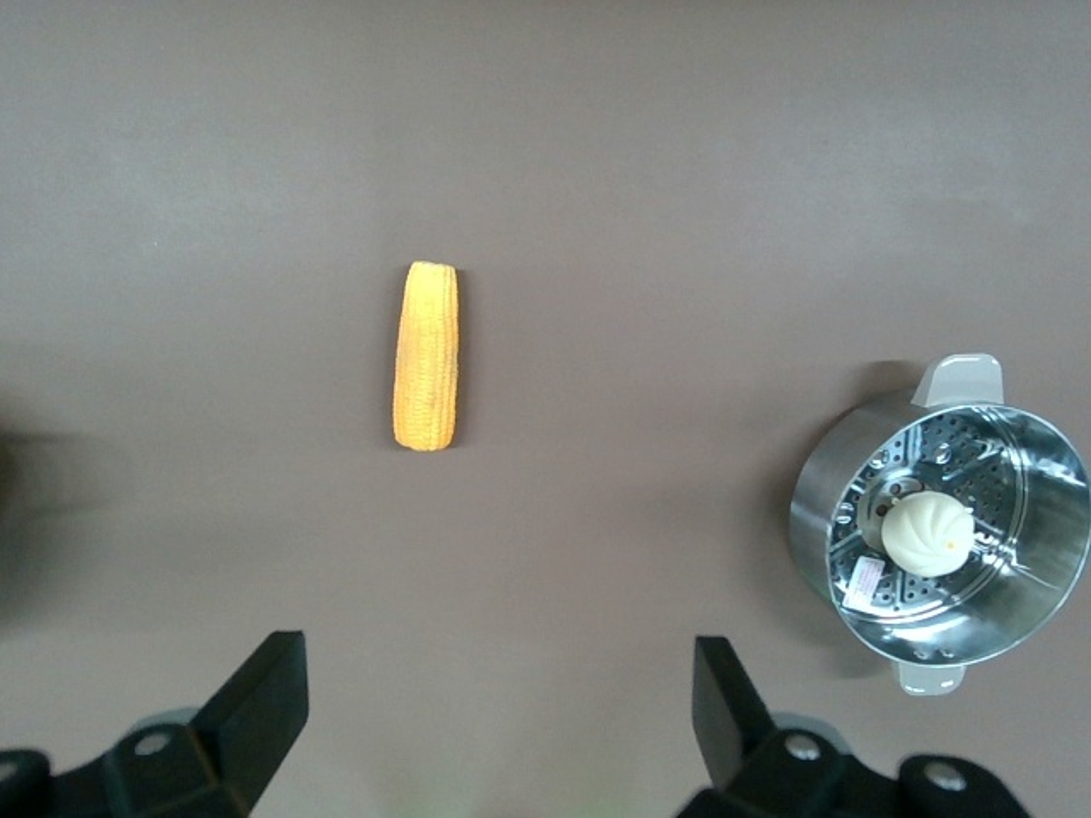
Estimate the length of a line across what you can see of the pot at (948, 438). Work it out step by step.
True span ≈ 25.0 cm
Edges: (851, 410), (1038, 627)
Span in pixels = √((1038 − 851)² + (627 − 410)²) = 286 px
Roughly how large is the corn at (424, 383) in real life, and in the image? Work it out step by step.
True span ≈ 15.1 cm
Edges: (421, 450), (432, 263)
Span in pixels = √((432 − 421)² + (450 − 263)²) = 187 px
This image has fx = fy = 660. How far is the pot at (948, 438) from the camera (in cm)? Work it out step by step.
Distance from the camera = focal length × true span / span in pixels = 660 × 25.0 / 286 = 57.7 cm
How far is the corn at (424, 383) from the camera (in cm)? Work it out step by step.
Distance from the camera = focal length × true span / span in pixels = 660 × 15.1 / 187 = 53.3 cm
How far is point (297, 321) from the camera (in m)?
0.552
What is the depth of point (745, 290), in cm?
57.4
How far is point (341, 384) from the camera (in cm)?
56.6
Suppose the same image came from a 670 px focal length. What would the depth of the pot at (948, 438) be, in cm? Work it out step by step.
Distance from the camera = focal length × true span / span in pixels = 670 × 25.0 / 286 = 58.6 cm
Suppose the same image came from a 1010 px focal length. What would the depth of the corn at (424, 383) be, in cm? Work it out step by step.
Distance from the camera = focal length × true span / span in pixels = 1010 × 15.1 / 187 = 81.6 cm
